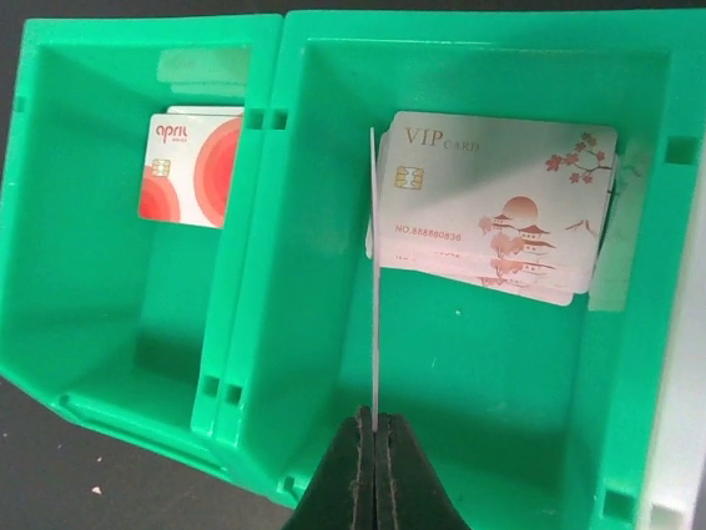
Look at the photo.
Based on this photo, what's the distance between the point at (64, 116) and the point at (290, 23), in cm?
12.0 cm
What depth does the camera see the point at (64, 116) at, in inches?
8.3 in
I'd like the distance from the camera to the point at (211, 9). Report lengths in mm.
264 mm
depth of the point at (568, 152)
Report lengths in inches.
7.1 in
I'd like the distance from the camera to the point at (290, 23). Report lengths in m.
0.155 m
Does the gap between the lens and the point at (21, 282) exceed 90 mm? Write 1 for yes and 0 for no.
1
